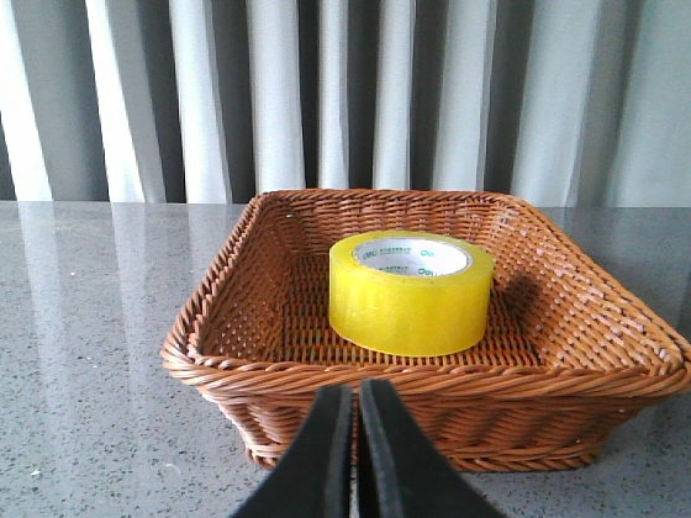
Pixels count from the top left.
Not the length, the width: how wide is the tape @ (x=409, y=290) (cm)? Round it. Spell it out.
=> Ten centimetres.
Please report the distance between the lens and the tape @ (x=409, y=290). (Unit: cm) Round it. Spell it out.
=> Thirty-six centimetres.
